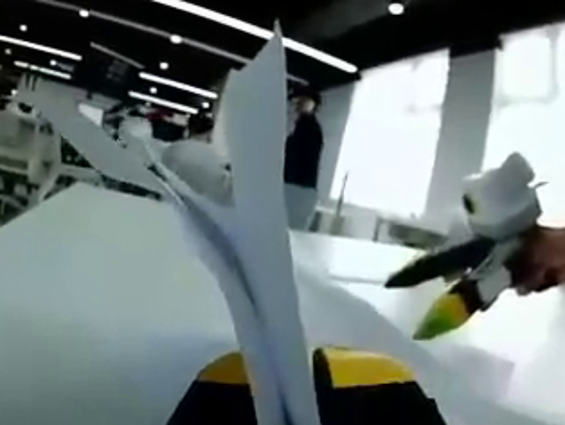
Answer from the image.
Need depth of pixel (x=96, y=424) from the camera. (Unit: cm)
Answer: approximately 13.9 cm
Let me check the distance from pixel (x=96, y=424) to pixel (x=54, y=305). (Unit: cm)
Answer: approximately 13.2 cm
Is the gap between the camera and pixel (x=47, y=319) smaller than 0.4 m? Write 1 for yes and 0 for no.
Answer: 1
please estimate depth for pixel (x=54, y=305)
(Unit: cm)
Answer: approximately 23.9 cm
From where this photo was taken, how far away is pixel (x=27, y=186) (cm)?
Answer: approximately 277.2 cm
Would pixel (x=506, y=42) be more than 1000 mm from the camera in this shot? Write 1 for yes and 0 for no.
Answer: 1
